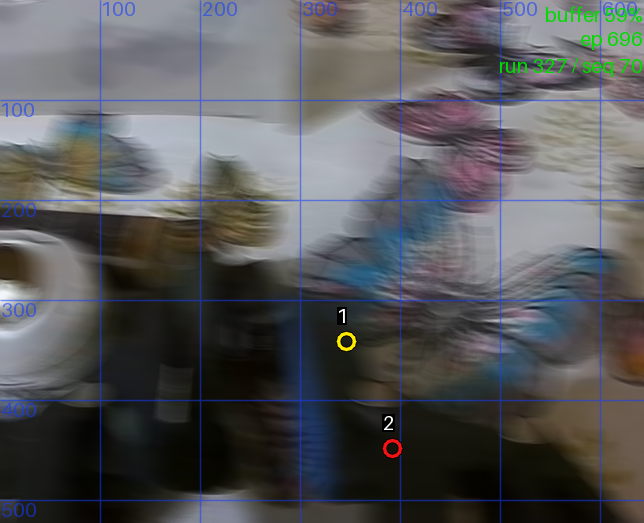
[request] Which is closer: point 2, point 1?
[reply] point 2
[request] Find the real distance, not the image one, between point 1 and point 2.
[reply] The distance is about 0.032 m.
